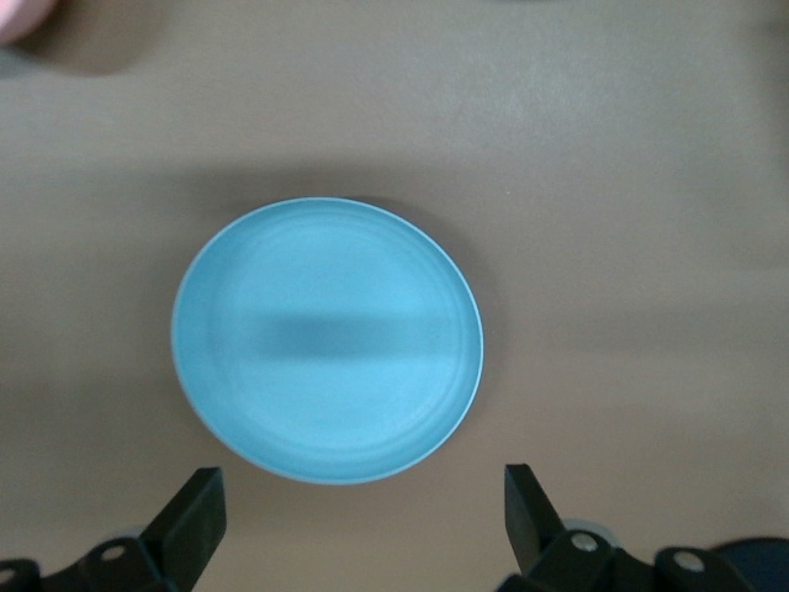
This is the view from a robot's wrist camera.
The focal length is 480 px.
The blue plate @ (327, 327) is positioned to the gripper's left.
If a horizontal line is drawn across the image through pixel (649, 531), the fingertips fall above it.
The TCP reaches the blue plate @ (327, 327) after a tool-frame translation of 0.034 m to the left, 0.022 m up and 0.157 m forward.
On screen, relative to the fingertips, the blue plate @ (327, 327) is higher.
